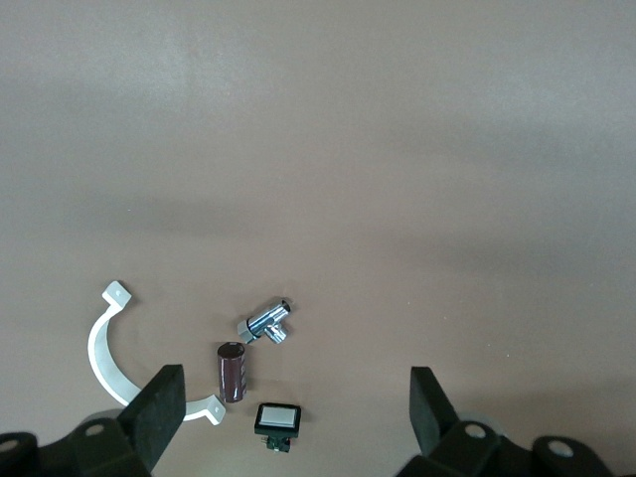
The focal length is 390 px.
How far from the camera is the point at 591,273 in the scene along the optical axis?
0.38 meters

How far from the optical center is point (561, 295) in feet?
1.27

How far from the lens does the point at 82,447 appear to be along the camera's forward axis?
0.324ft

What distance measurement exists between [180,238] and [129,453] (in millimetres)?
321

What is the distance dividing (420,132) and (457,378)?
0.27 m

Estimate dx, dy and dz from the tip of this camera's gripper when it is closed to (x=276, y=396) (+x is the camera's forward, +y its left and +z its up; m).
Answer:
(0.289, 0.042, -0.119)

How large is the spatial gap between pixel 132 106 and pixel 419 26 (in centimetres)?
26.2

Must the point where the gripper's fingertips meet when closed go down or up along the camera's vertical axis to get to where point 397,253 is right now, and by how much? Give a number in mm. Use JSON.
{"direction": "up", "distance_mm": 51}

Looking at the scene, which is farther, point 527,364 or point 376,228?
point 527,364

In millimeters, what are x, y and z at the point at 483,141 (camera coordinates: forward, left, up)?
(342, -145, 90)

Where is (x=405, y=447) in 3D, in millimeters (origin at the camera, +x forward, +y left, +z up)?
(469, -104, -251)

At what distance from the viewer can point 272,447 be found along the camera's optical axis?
0.46 metres

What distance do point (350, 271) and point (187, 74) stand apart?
0.24 metres

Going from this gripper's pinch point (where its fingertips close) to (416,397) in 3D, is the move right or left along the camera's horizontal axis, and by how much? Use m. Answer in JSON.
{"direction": "right", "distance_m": 0.045}

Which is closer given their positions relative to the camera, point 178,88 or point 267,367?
point 178,88

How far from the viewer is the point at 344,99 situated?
33.8 cm

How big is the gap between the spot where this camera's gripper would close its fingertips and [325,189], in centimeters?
23.1

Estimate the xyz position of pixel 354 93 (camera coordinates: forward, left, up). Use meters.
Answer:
(0.335, -0.029, 0.130)

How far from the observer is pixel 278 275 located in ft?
1.31

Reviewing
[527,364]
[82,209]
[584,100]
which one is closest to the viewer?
[584,100]

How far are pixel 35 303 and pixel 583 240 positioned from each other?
22.92 inches

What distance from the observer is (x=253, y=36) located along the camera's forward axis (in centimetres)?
32.4

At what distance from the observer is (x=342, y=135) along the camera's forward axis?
34.8 cm

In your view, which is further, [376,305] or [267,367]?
[267,367]

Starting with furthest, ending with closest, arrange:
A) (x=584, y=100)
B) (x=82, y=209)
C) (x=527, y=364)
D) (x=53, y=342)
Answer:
(x=53, y=342), (x=527, y=364), (x=82, y=209), (x=584, y=100)

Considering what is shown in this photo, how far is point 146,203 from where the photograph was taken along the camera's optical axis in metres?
0.38

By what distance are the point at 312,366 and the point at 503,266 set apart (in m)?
0.23
